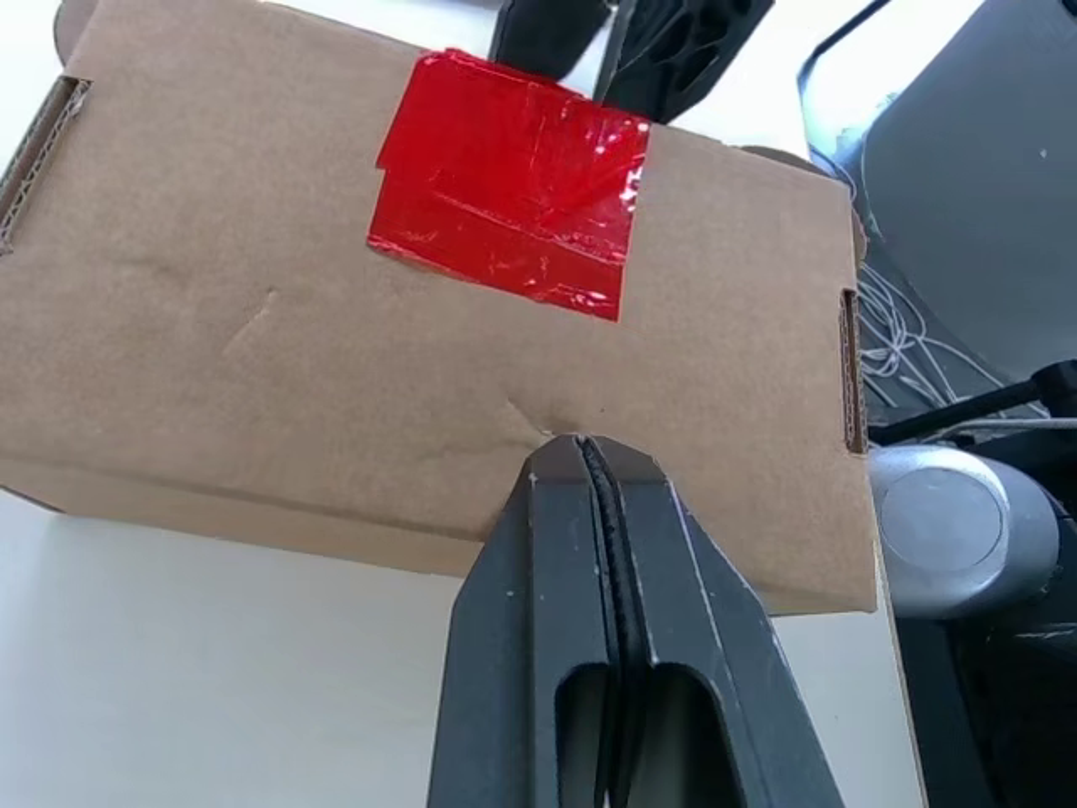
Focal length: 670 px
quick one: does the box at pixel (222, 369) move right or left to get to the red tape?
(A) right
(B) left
(A) right
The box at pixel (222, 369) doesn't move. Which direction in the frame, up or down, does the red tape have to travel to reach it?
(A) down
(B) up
(A) down
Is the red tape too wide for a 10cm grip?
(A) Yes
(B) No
(B) No
